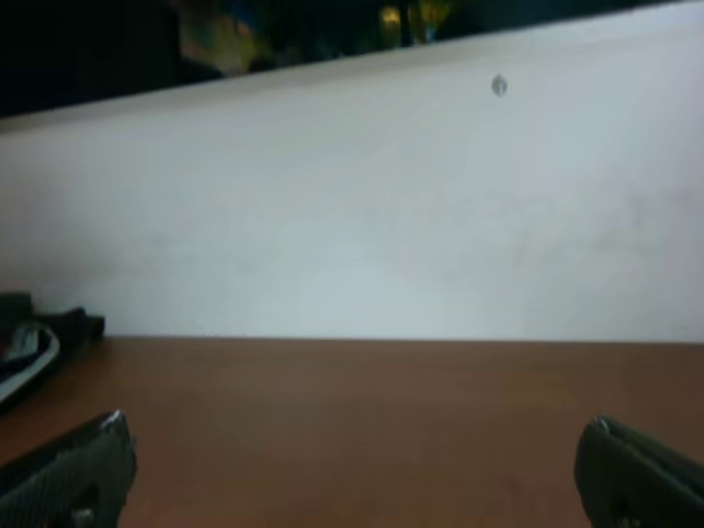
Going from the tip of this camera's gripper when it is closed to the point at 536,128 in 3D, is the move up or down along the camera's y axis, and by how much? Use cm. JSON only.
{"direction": "up", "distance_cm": 19.5}

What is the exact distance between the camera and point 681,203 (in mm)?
546

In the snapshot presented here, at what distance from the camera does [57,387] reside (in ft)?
2.302

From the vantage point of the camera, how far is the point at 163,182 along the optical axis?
725 millimetres

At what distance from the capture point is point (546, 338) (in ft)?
2.130

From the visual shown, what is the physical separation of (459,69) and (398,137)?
10.7cm

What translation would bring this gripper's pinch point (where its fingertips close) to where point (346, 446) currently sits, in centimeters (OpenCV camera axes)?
(-0.6, 15.7, 40.3)

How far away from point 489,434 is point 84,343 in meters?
0.682

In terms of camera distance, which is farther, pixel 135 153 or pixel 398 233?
pixel 135 153

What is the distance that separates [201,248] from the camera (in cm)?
74.9

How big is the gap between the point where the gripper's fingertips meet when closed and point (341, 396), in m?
0.510

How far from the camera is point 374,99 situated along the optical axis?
23.48 inches

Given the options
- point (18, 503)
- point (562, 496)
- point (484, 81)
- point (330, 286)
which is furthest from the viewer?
point (330, 286)

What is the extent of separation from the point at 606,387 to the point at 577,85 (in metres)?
0.343

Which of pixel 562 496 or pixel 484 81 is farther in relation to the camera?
pixel 484 81

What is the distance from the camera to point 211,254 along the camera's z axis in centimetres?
74.9

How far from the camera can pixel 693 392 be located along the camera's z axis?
0.504 metres

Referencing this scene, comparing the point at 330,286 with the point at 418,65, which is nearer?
the point at 418,65

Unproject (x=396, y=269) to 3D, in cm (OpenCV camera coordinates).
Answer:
(6.3, 0.7, 67.3)

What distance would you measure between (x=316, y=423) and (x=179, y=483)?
0.153 metres

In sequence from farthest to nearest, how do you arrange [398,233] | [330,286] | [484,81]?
[330,286] → [398,233] → [484,81]

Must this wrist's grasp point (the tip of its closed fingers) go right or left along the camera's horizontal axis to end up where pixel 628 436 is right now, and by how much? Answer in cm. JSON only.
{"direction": "right", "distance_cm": 4.7}

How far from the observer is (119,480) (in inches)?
3.54

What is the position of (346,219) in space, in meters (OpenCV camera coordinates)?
(-0.007, -0.062, 0.665)

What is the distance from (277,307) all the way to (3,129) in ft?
1.758

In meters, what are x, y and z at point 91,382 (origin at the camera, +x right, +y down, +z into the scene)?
(-0.388, 0.176, 0.708)

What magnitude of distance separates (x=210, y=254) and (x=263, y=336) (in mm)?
157
